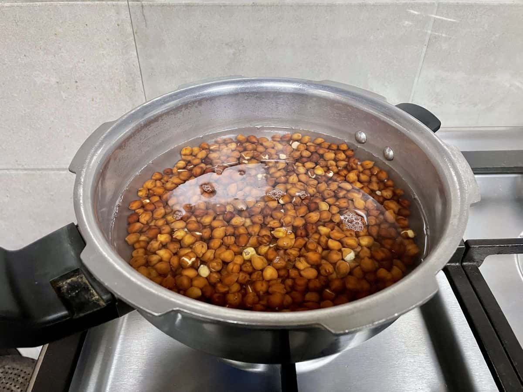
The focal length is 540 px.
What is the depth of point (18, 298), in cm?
32.4
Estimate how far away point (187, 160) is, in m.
0.463
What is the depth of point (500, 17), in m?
0.508
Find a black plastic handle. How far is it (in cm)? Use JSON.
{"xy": [421, 115], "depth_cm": 44.2}
